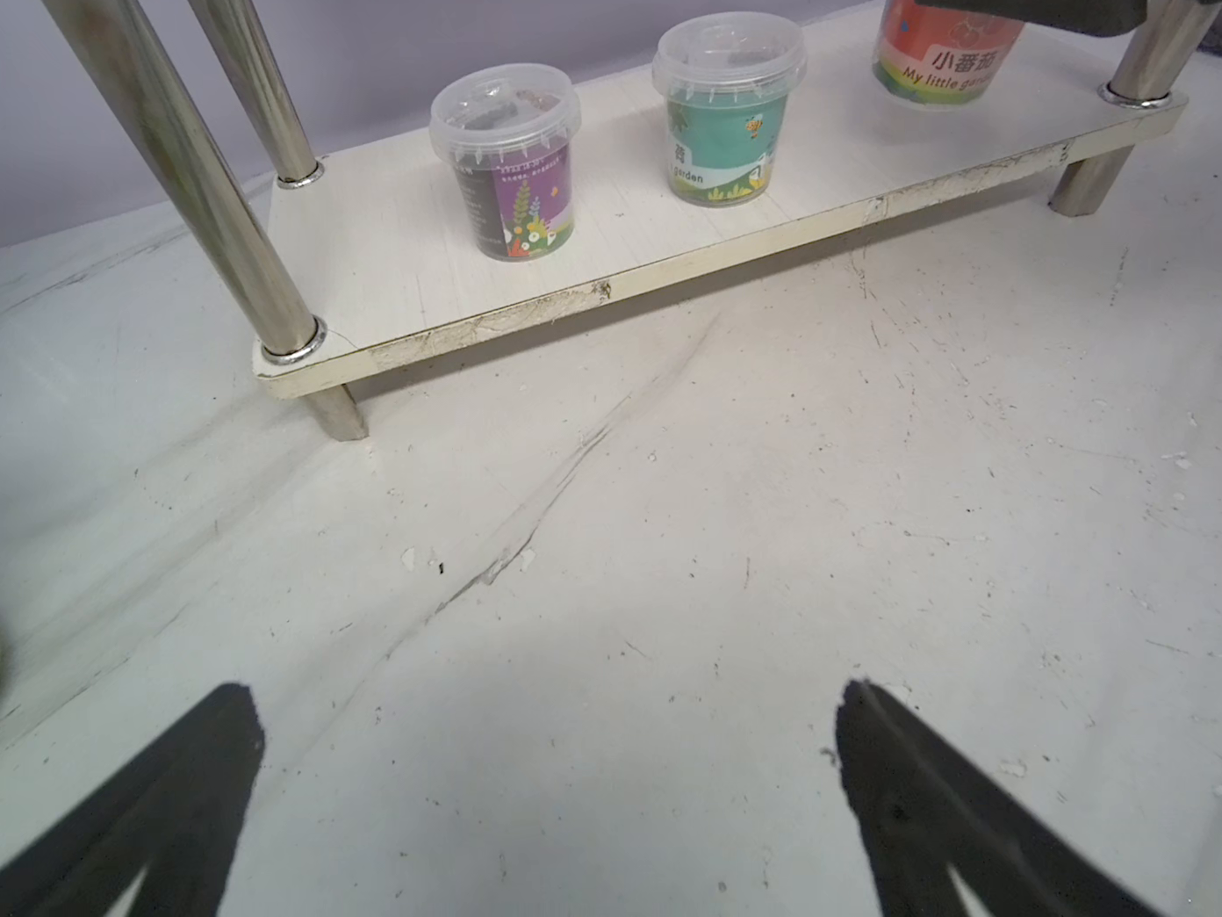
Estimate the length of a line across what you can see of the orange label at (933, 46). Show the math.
Real span ≈ 5.3 cm
Edges: (881, 22), (993, 74)
Span in the image = √((993 − 881)² + (74 − 22)²) = 123 px
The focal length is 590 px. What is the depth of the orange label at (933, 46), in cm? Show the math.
Depth = focal length × real span / span in the image = 590 × 5.3 / 123 = 25.4 cm
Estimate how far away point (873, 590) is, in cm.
23.7
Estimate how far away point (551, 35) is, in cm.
57.8
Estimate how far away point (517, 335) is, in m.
0.36
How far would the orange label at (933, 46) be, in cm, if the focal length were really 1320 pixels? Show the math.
Depth = focal length × real span / span in the image = 1320 × 5.3 / 123 = 56.9 cm
